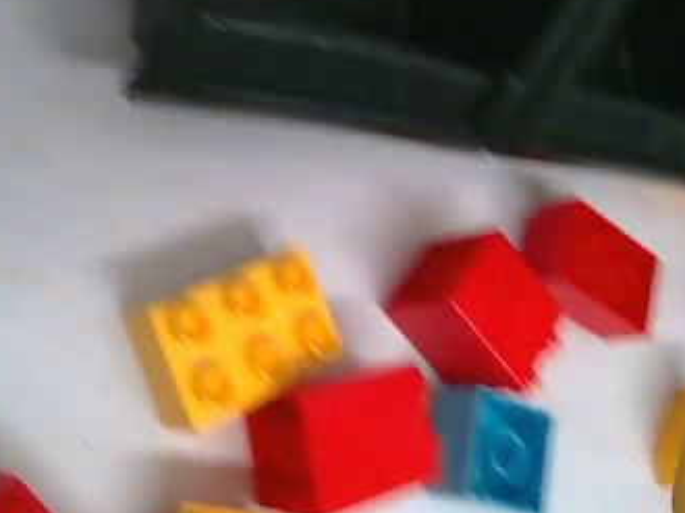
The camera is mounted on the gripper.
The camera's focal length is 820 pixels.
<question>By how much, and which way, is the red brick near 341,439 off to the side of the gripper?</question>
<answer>5 millimeters right</answer>
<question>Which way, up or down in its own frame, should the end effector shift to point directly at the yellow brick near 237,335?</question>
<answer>down</answer>
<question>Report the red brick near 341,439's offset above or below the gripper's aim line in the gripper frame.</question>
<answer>75 millimeters down</answer>
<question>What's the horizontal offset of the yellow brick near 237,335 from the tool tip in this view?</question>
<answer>20 millimeters left</answer>
